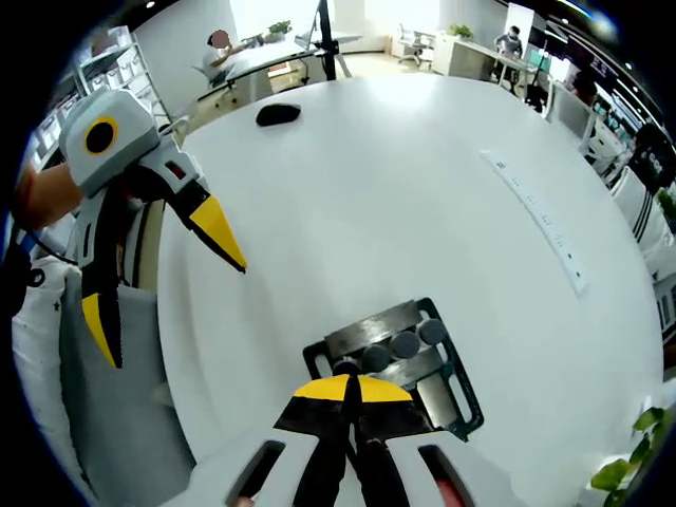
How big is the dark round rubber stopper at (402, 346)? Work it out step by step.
True size: about 1.9 cm
Edge pixels: (391, 352), (417, 339)
Size in pixels = sqrt((417 - 391)^2 + (352 - 339)^2) = 29 px
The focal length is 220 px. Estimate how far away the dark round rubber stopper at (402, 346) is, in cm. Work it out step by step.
Distance from the camera = focal length * true size / size in pixels = 220 * 1.9 / 29 = 14.4 cm
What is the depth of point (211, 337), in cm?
21.2
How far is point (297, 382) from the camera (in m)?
0.193
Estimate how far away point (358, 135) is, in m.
0.335
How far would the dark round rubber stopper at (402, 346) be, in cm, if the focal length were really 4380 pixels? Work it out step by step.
Distance from the camera = focal length * true size / size in pixels = 4380 * 1.9 / 29 = 287.0 cm
